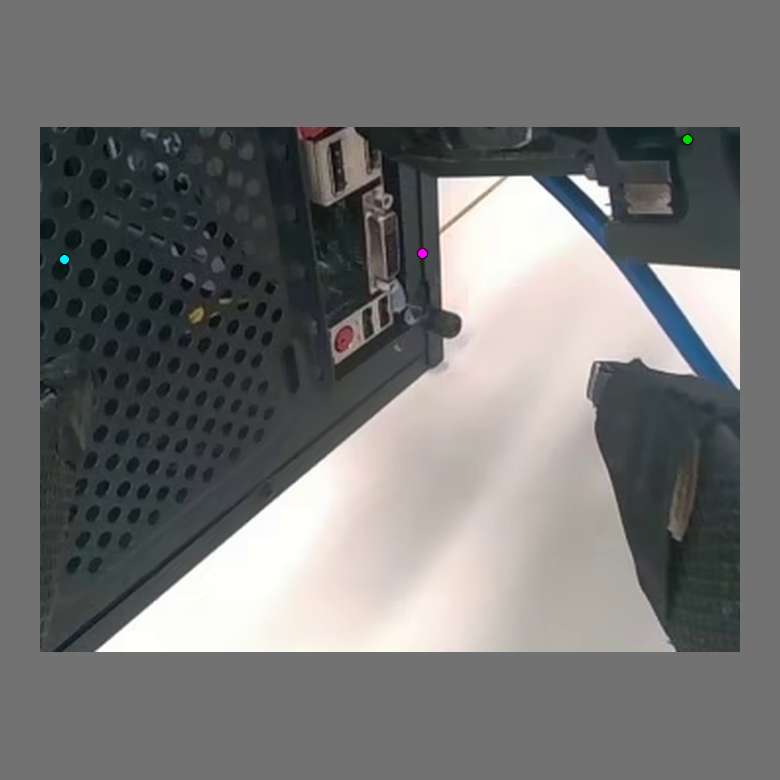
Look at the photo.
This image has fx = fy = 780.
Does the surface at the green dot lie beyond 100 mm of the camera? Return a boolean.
True
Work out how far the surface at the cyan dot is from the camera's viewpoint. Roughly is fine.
~164 mm
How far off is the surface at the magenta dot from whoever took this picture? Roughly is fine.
~278 mm
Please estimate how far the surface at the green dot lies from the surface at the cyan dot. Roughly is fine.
~127 mm
